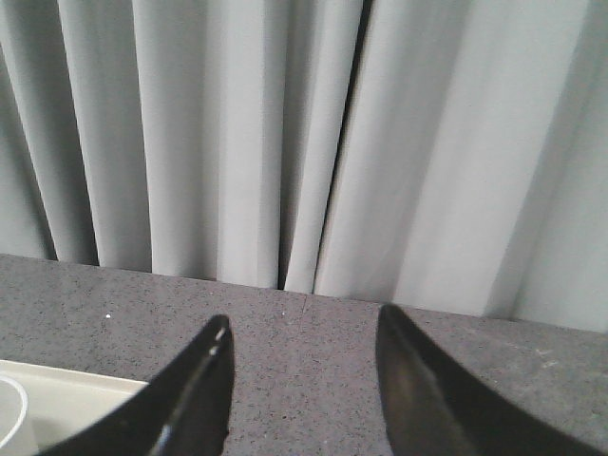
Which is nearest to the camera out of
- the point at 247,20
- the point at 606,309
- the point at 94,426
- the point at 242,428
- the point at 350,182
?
the point at 94,426

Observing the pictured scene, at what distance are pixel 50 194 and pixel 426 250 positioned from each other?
1.735 ft

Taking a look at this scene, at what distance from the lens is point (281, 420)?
47.6 centimetres

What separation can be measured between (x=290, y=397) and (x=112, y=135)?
1.320ft

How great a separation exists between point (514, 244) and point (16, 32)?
25.91 inches

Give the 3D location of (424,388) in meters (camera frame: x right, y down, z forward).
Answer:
(0.021, 0.029, 0.079)

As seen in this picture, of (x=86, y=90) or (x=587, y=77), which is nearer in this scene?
(x=587, y=77)

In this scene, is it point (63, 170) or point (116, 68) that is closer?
point (116, 68)

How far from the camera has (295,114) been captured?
58.7 cm

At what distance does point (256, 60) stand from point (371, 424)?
1.337 feet

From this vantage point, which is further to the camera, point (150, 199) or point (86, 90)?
point (150, 199)

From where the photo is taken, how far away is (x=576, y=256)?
2.026 ft

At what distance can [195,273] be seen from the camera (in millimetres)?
707

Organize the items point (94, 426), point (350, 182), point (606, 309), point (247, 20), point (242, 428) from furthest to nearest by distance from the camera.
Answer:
point (606, 309)
point (350, 182)
point (247, 20)
point (242, 428)
point (94, 426)

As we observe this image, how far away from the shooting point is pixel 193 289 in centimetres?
65.8

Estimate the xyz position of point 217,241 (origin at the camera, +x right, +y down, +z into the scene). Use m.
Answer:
(-0.122, 0.036, 0.681)

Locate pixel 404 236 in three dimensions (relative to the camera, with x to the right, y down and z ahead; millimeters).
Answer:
(144, 27, 656)

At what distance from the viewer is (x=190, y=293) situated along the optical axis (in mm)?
652

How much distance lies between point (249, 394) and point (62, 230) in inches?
15.16

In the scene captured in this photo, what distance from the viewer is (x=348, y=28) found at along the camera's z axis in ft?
1.663

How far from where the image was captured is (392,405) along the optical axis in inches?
3.91

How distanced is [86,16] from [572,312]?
0.727m

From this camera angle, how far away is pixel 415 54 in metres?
0.526
